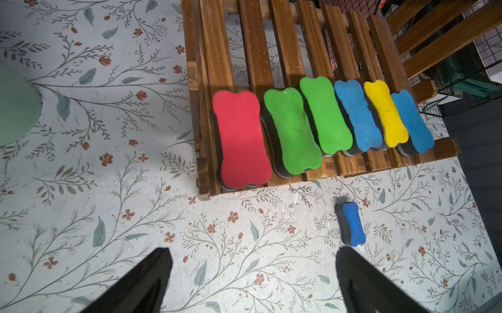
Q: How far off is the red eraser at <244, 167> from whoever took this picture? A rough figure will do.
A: roughly 12 centimetres
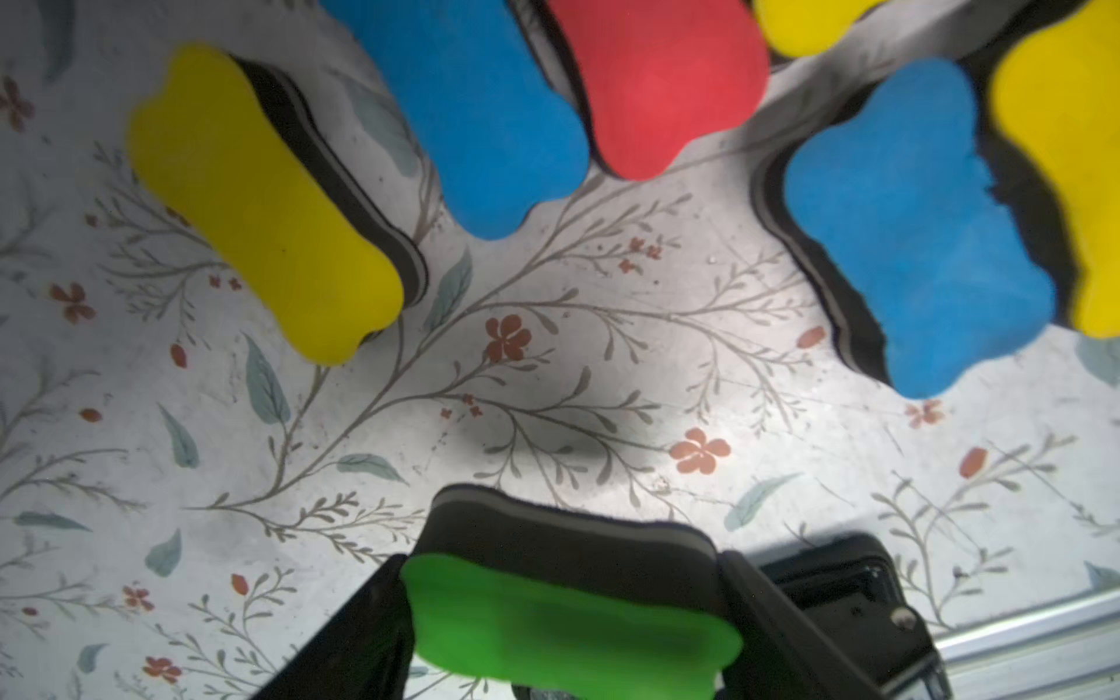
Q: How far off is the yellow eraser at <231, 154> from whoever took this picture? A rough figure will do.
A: roughly 9 centimetres
